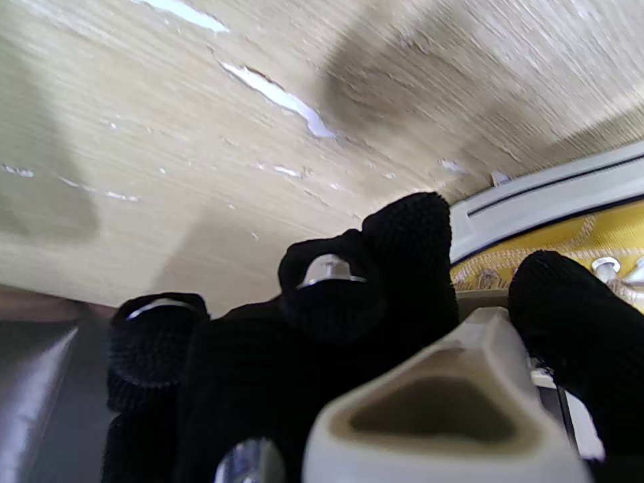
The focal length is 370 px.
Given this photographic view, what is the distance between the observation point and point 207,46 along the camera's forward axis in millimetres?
134

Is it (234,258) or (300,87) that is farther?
(234,258)

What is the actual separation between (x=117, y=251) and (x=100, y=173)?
9.6 centimetres

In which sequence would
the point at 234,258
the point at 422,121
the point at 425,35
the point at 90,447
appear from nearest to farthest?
the point at 425,35
the point at 422,121
the point at 234,258
the point at 90,447

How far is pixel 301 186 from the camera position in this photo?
0.671 feet

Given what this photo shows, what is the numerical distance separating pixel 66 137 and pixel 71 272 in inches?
7.05

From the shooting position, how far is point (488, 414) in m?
0.047

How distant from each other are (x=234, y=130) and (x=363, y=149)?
62mm

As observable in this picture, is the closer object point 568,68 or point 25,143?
point 568,68

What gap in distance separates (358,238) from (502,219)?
0.136m

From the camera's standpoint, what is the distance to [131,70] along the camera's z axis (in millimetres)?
143

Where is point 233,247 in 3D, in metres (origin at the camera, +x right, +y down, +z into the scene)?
(-0.064, 0.004, 0.267)

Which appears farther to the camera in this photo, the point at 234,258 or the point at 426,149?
the point at 234,258

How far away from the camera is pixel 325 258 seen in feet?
0.216

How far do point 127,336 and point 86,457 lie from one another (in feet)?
1.327

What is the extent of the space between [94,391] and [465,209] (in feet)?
1.346

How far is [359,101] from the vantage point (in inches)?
6.06

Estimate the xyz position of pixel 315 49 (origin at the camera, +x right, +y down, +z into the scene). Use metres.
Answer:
(-0.002, -0.071, 0.134)

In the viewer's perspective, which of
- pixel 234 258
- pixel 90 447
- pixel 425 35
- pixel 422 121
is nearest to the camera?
pixel 425 35

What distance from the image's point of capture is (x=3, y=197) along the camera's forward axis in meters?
0.218

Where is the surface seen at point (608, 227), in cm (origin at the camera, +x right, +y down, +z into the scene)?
(12.6, -0.6, 16.0)

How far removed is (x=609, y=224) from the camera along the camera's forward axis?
15.9 cm

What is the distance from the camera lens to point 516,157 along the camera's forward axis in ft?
0.591
